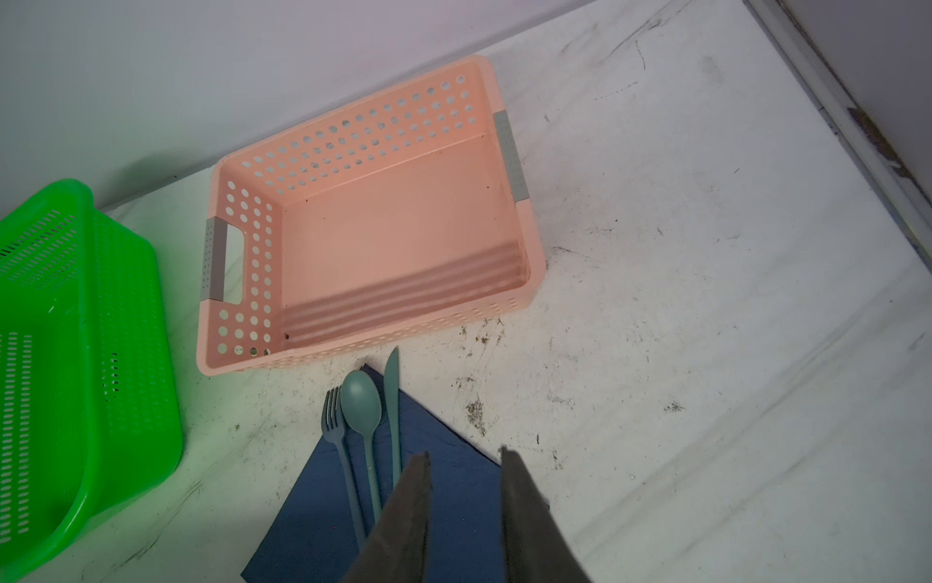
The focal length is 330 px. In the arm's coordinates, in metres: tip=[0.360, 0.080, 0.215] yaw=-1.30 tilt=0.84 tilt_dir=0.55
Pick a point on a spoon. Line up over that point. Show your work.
Spoon: pixel (360, 399)
Going straight down, the gripper lands at: (525, 425)
Offset right in the image ≈ -0.148 m
Offset up in the image ≈ 0.020 m
Image right, in the arm's axes = (cos(yaw), sin(yaw)) = (cos(-1.30), sin(-1.30)) = (0.267, -0.964)
Image up, in the arm's axes = (-sin(yaw), cos(yaw)) = (0.964, 0.267)
Move = offset right × image right + offset up × image up = -0.148 × (0.267, -0.964) + 0.020 × (0.964, 0.267) = (-0.020, 0.148) m
New position = tip + move = (0.360, 0.080) + (-0.020, 0.148) = (0.340, 0.228) m
Length of the move = √((-0.020)² + 0.148²) = 0.149 m
Lined up before the move (within 0.02 m)? 0.149 ≥ 0.02, so no
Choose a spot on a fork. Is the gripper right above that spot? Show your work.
Fork: pixel (335, 424)
Going straight down, the gripper lands at: (525, 425)
Offset right in the image ≈ -0.172 m
Offset up in the image ≈ -0.001 m
Image right, in the arm's axes = (cos(yaw), sin(yaw)) = (cos(-1.30), sin(-1.30)) = (0.267, -0.964)
Image up, in the arm's axes = (-sin(yaw), cos(yaw)) = (0.964, 0.267)
Move = offset right × image right + offset up × image up = -0.172 × (0.267, -0.964) + (-0.001) × (0.964, 0.267) = (-0.047, 0.166) m
New position = tip + move = (0.360, 0.080) + (-0.047, 0.166) = (0.313, 0.246) m
Length of the move = √((-0.047)² + 0.166²) = 0.173 m
Lined up (within 0.02 m)? 0.173 ≥ 0.02, so no
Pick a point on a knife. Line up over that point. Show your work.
Knife: pixel (392, 399)
Going straight down, the gripper lands at: (525, 425)
Offset right in the image ≈ -0.121 m
Offset up in the image ≈ 0.020 m
Image right, in the arm's axes = (cos(yaw), sin(yaw)) = (cos(-1.30), sin(-1.30)) = (0.267, -0.964)
Image up, in the arm's axes = (-sin(yaw), cos(yaw)) = (0.964, 0.267)
Move = offset right × image right + offset up × image up = -0.121 × (0.267, -0.964) + 0.020 × (0.964, 0.267) = (-0.013, 0.122) m
New position = tip + move = (0.360, 0.080) + (-0.013, 0.122) = (0.347, 0.202) m
Length of the move = √((-0.013)² + 0.122²) = 0.123 m
Lined up before the move (within 0.02 m)? 0.123 ≥ 0.02, so no
